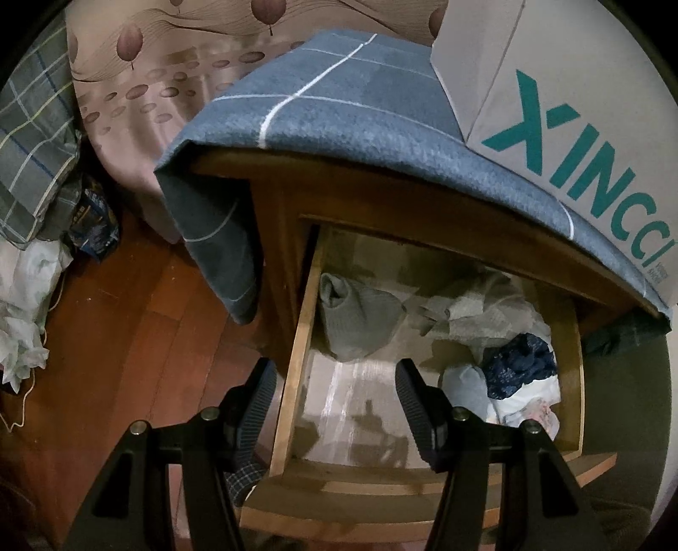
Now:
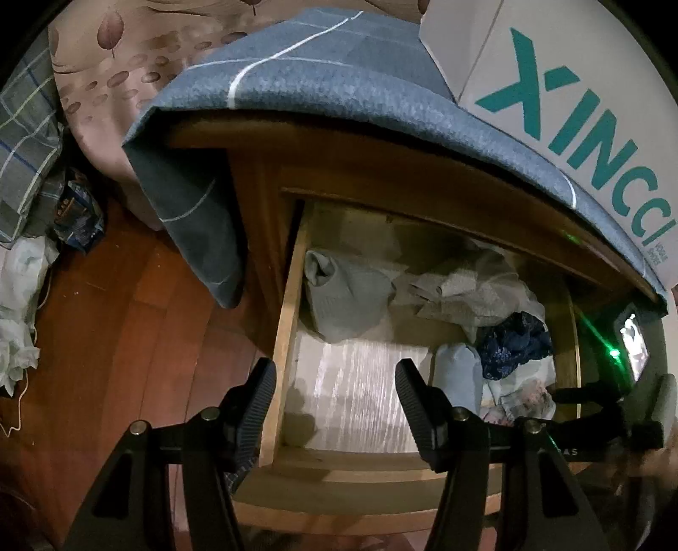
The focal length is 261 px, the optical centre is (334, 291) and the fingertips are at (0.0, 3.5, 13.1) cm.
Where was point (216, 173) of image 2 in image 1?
[237, 198]
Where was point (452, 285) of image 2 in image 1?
[460, 308]
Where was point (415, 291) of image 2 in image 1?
[425, 313]
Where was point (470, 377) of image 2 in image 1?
[475, 396]
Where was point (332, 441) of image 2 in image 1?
[340, 455]
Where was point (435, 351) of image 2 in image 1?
[442, 371]
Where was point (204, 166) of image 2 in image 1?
[225, 190]
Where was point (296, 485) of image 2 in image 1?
[306, 495]
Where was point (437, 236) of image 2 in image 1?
[447, 258]
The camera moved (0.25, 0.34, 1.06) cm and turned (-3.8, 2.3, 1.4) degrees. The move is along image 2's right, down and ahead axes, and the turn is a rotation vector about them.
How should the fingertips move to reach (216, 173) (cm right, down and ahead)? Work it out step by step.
In image 1: (237, 198)
Lens distortion: too large to triangulate
Estimated depth ≈ 14.2 cm
Right of the camera ≈ -7.6 cm
Down from the camera ≈ -7.5 cm
Offset = (right, down, depth) - fingertips = (-7.6, -7.5, 14.2) - (0.0, 3.5, 13.1) = (-7.6, -11.0, 1.1) cm
Between the fingers? no
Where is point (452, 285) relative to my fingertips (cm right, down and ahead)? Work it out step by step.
In image 1: (460, 308)
Lens distortion: small
Without the rotation = (460, 308) rotated by (3.8, -2.3, -1.4) degrees = (447, 288)
Parallax in x = 447 - 452 = -5 px, too small to triangulate
Estimated depth ≈ 24.2 cm
Right of the camera ≈ 11.7 cm
Down from the camera ≈ -0.6 cm
Offset = (right, down, depth) - fingertips = (11.7, -0.6, 24.2) - (0.0, 3.5, 13.1) = (11.7, -4.1, 11.1) cm
Between the fingers? no
